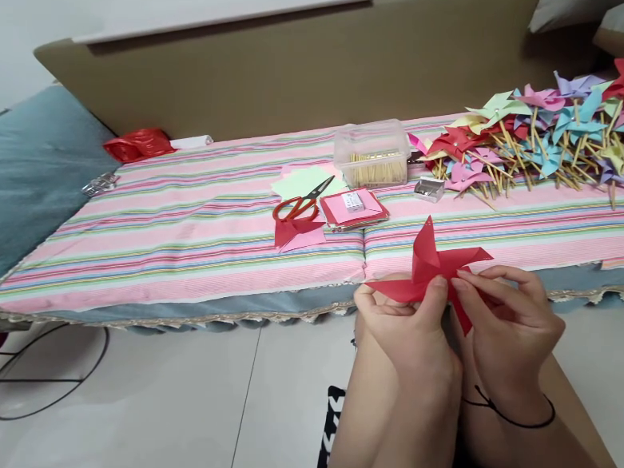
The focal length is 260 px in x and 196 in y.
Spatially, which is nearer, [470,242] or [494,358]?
[494,358]

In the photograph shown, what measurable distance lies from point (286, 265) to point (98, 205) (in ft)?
2.189

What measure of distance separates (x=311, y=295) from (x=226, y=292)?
16.3 centimetres

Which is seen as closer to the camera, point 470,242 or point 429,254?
point 429,254

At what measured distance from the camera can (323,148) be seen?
736mm

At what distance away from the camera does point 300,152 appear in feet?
2.471

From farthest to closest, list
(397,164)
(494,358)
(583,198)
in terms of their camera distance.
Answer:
(397,164) → (583,198) → (494,358)

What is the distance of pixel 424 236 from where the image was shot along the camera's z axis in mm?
195

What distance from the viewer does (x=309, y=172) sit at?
67.2cm

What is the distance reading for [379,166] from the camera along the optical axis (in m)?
0.618

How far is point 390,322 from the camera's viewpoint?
0.679 feet

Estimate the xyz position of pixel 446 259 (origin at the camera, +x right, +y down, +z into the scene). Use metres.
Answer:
(0.113, 0.030, 0.199)

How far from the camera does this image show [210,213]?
2.249 feet

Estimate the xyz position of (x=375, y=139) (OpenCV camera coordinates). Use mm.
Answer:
(191, -383, 742)

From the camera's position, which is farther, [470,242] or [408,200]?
[408,200]

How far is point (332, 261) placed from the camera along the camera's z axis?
0.476 m

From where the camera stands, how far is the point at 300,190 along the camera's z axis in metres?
0.634

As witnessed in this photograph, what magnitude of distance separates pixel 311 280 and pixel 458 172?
429 mm

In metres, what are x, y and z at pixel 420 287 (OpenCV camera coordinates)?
(0.092, 0.061, 0.206)

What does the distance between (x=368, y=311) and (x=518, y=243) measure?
36.3cm

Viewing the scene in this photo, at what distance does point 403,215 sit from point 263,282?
12.76 inches

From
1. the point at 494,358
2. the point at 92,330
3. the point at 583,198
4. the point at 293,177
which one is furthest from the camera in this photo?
the point at 92,330

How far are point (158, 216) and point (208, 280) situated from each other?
0.318m
